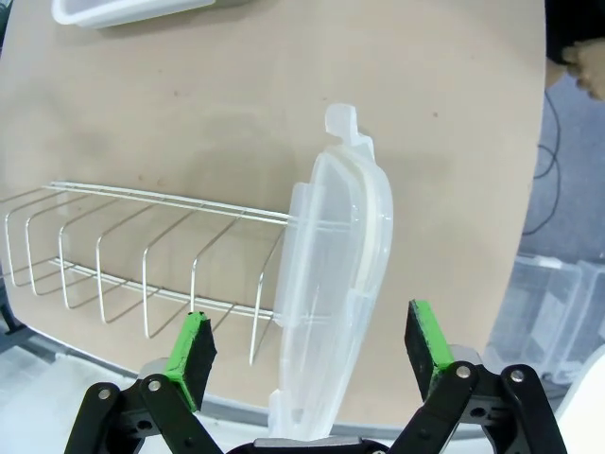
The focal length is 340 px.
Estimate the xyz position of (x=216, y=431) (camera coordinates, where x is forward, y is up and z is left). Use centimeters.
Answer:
(131.4, -86.0, 37.9)

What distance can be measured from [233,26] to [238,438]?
1503mm

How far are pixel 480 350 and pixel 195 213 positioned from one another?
0.290 m

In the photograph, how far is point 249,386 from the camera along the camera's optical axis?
0.327 metres

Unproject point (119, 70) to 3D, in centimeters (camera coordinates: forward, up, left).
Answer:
(26.0, 15.0, 16.7)

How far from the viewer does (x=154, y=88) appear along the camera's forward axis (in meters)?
0.261

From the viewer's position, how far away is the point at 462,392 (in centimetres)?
8.1

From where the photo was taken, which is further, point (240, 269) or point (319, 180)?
point (240, 269)

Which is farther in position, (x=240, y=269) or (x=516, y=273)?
(x=516, y=273)

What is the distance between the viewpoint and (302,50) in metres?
0.240

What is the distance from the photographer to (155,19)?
0.243m

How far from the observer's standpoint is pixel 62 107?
276 millimetres

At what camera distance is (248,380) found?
1.066ft

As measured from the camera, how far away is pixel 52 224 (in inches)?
12.27

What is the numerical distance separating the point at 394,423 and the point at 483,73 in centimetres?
34.2

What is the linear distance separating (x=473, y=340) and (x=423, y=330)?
218mm
